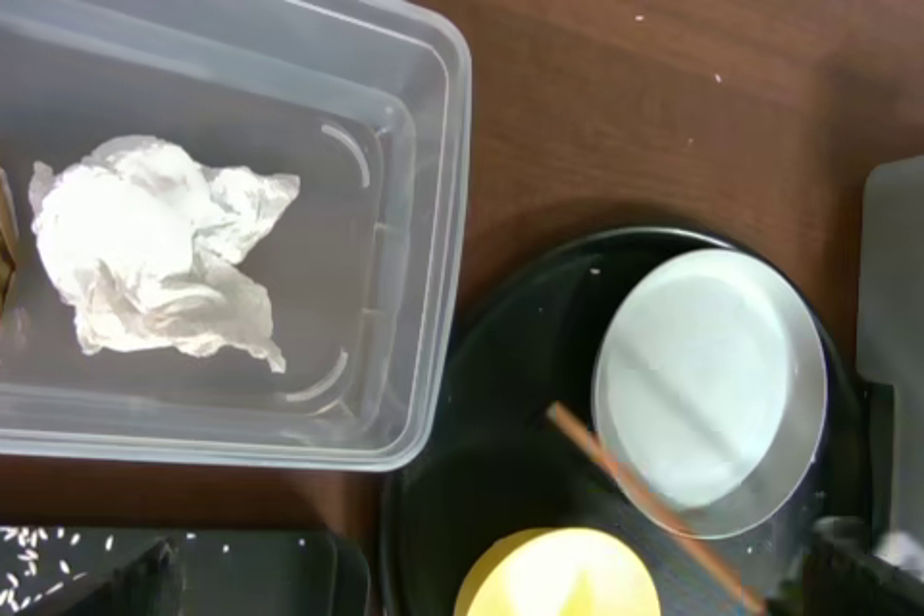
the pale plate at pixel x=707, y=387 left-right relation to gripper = right
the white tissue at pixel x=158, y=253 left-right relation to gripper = left
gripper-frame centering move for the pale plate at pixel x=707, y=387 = 5.6 in right, 5.5 in down
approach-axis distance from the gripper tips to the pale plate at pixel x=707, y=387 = 11.8 in
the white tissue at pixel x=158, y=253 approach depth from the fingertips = 7.5 in
